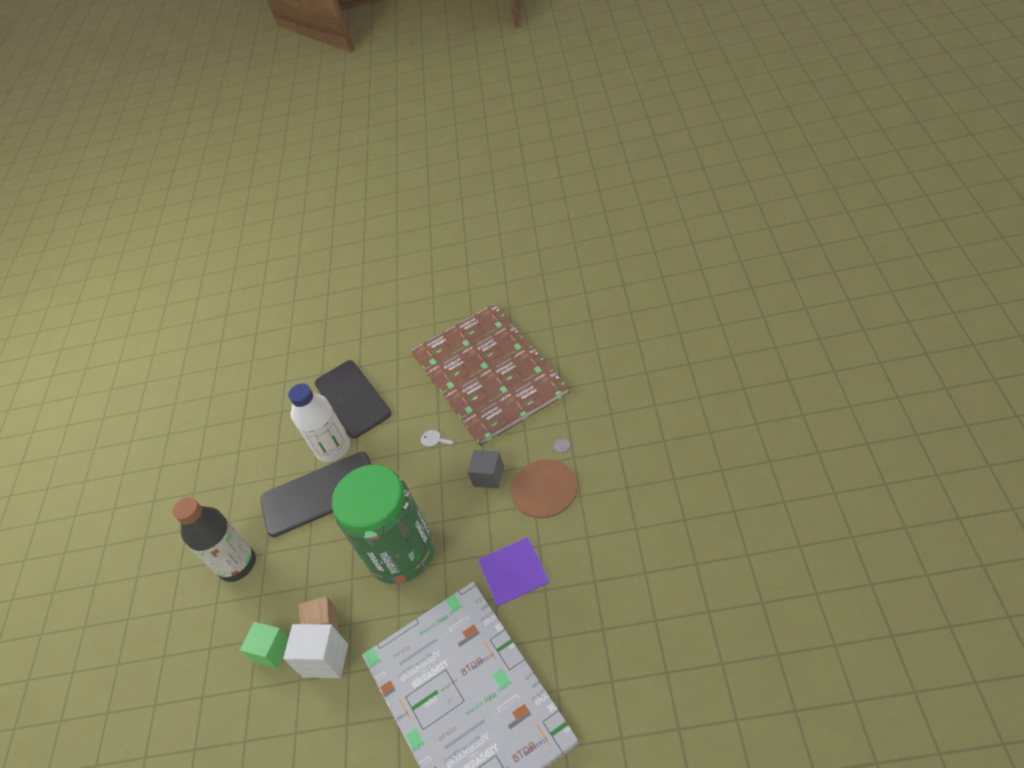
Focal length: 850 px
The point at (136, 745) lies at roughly 97.4 cm from the camera.
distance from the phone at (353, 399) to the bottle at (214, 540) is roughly 30.2 cm
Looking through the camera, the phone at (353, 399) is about 123.9 cm away.
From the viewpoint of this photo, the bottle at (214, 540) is 102.2 cm away.
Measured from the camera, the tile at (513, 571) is 102.0 cm away.
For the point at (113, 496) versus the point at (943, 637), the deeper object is the point at (113, 496).
